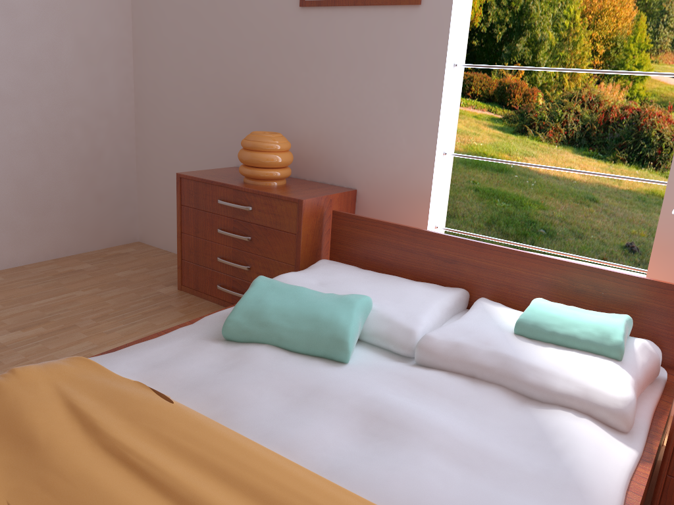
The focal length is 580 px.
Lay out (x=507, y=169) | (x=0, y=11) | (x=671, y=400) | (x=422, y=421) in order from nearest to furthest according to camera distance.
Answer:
(x=422, y=421) < (x=671, y=400) < (x=0, y=11) < (x=507, y=169)

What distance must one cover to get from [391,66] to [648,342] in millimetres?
1517

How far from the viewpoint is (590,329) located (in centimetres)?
172

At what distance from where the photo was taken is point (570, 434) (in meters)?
1.41

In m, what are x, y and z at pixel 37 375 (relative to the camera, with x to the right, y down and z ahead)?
(-0.76, 0.31, 1.49)

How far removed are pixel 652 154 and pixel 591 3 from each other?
1083 millimetres

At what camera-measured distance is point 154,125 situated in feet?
11.7

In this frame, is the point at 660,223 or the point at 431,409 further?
the point at 660,223

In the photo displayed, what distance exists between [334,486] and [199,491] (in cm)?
26

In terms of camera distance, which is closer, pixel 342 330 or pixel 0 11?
pixel 342 330

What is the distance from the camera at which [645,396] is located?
167 centimetres

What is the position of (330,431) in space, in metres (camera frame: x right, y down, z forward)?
(-0.01, 0.43, 1.39)

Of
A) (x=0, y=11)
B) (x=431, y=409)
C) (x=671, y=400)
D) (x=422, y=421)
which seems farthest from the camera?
(x=0, y=11)

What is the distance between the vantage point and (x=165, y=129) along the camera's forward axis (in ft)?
11.5

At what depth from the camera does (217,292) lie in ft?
9.55

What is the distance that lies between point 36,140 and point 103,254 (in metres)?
0.76

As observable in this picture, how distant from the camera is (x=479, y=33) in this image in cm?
422

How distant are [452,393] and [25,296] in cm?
224

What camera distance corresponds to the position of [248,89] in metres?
3.07

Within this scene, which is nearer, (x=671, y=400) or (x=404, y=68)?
(x=671, y=400)

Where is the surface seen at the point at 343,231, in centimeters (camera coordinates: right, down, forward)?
(3, -9, 258)

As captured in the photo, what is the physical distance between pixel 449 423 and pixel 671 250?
46.2 inches

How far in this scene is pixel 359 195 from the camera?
279cm
